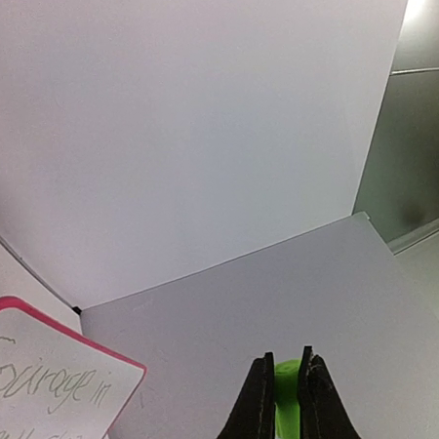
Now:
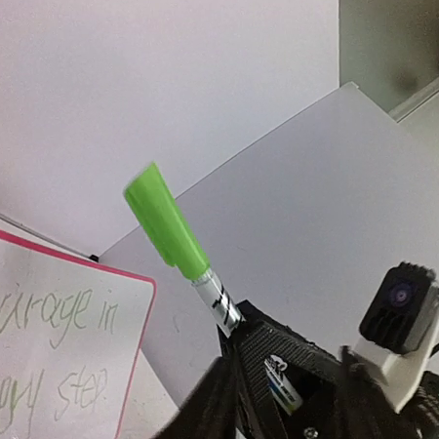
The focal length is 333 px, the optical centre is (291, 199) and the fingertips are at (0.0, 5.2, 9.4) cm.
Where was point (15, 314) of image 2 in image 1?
[29, 382]
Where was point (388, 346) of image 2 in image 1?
out of view
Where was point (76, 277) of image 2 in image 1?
[88, 359]
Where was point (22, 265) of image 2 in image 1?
[49, 344]
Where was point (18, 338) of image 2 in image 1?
[24, 401]
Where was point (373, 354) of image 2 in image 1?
out of view
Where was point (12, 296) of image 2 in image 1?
[33, 367]
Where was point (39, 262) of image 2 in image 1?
[63, 343]
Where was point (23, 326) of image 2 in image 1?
[32, 392]
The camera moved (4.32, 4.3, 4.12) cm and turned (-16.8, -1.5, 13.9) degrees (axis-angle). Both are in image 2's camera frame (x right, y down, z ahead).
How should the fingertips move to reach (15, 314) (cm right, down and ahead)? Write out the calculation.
In image 1: (29, 382)
Lens distortion: too large to triangulate
Depth by eye: about 18.3 cm
Right of the camera: about -21.2 cm
Down from the camera: about 8.8 cm
Offset = (right, down, depth) - fingertips = (-21.2, 8.8, 18.3) - (0.0, 5.2, 9.4) = (-21.2, 3.6, 8.9) cm
Between the fingers? no
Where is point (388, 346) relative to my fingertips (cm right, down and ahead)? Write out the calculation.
In image 1: out of view, so can't triangulate
Depth by eye: about 17.0 cm
Right of the camera: about 5.5 cm
Down from the camera: about 8.3 cm
Offset = (right, down, depth) - fingertips = (5.5, 8.3, 17.0) - (0.0, 5.2, 9.4) = (5.5, 3.1, 7.6) cm
Between the fingers? no
